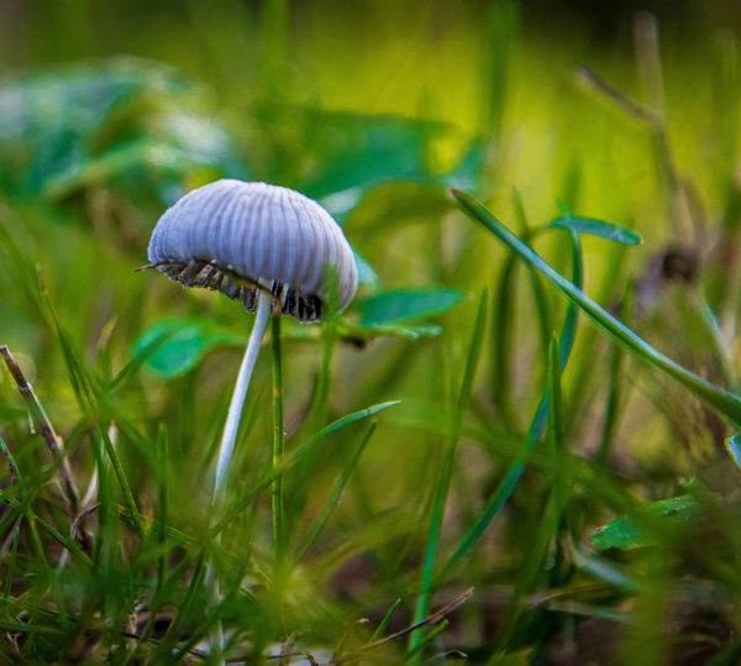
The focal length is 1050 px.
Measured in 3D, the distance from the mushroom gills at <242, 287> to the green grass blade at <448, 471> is three centimetres.
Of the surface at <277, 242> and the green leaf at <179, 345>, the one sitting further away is the green leaf at <179, 345>.
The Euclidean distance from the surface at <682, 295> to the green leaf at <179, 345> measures six centimetres.
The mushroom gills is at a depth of eleven centimetres.
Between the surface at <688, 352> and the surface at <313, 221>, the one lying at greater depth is the surface at <688, 352>.
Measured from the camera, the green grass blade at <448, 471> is eleven centimetres away.
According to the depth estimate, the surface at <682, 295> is fourteen centimetres from the camera.
